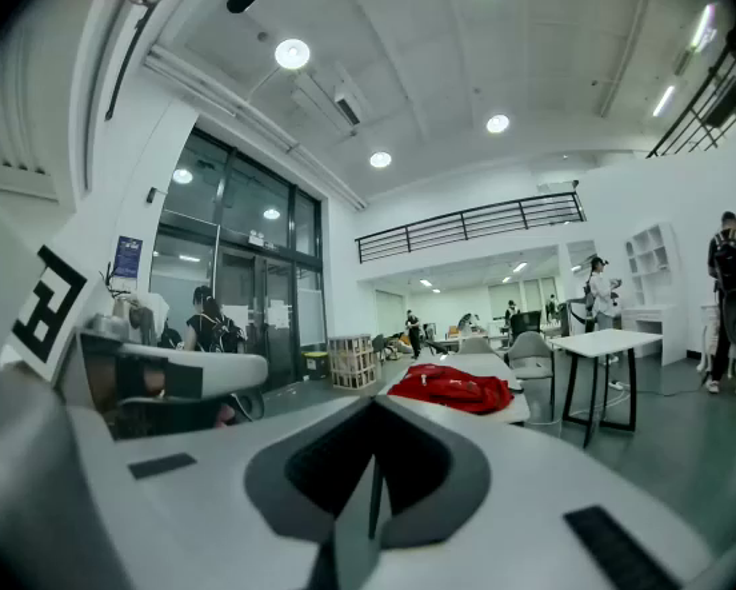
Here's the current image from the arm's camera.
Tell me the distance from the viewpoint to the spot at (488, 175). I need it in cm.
The depth is 423.0 centimeters.
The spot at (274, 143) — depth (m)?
3.298 meters, roughly.
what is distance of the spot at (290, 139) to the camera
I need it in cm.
About 329.0 centimeters.
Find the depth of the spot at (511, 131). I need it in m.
Around 3.258 meters.
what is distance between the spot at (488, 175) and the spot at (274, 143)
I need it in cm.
About 501.0 centimeters apart.
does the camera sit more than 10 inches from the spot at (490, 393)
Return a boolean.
True
